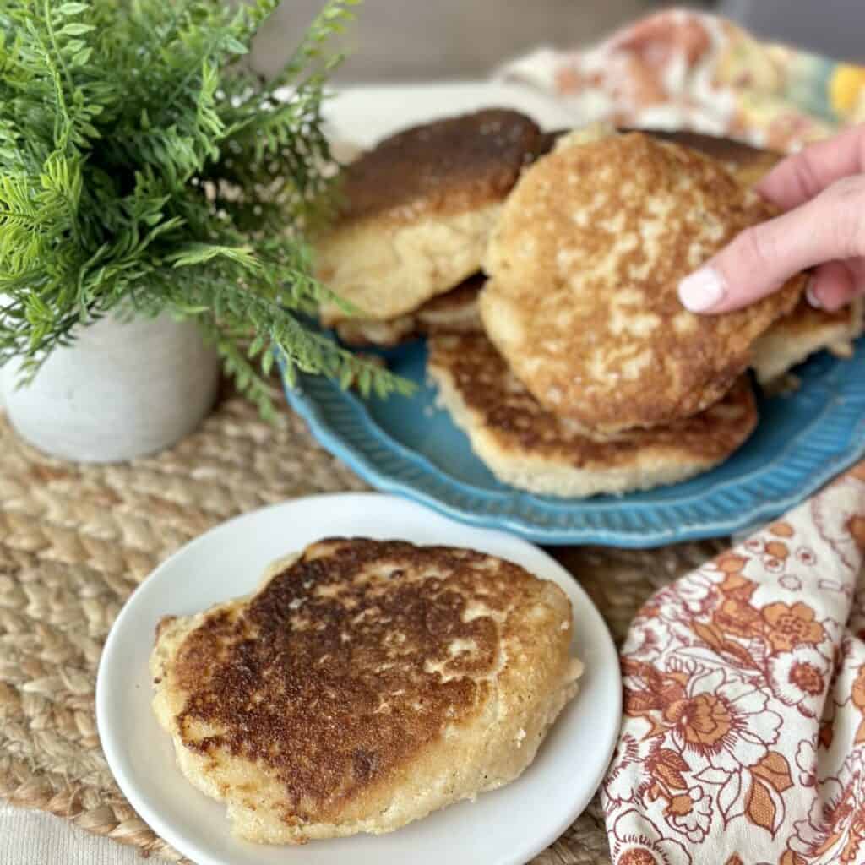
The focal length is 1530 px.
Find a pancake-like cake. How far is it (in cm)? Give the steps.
Pixel: (365, 687)
Edge pixels: (168, 728), (569, 642)
Apparent span = √((569 − 168)² + (728 − 642)²) = 410 px
True span ≈ 11.8 cm
Depth = focal length × true span / apparent span = 1530 × 11.8 / 410 = 44.0 cm
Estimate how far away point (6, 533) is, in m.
0.526
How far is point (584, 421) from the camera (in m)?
0.543
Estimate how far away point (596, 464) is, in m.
0.536
